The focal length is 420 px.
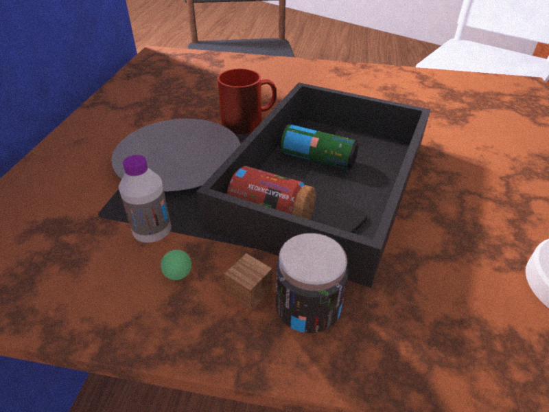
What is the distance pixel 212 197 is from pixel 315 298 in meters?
0.212

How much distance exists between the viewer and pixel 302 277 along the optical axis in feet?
1.463

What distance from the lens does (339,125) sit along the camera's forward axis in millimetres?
850

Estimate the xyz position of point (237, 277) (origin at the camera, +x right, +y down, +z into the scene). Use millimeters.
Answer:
(-46, 87, 514)

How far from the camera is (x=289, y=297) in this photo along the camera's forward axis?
1.529 feet

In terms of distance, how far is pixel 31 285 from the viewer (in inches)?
21.77

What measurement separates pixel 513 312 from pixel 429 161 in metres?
0.327

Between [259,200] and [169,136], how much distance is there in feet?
1.043

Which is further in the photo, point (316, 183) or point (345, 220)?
point (316, 183)

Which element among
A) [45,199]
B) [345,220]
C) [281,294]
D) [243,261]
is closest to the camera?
[281,294]

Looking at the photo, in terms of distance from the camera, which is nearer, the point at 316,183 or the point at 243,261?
the point at 243,261

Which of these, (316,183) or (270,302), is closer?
(270,302)

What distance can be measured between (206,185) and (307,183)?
7.30 inches

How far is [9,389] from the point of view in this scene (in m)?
0.869

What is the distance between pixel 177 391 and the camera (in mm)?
1141

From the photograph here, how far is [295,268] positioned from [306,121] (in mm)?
484

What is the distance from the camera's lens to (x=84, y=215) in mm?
655

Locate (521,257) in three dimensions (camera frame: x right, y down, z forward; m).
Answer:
(0.352, 0.074, 0.596)

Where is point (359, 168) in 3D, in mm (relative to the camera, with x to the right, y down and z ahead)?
(153, -67, 748)

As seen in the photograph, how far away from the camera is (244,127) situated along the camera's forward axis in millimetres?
826

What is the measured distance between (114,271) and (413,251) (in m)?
0.420

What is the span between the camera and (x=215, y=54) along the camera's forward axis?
113.8cm

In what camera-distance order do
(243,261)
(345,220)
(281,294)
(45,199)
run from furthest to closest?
(45,199) > (345,220) > (243,261) > (281,294)
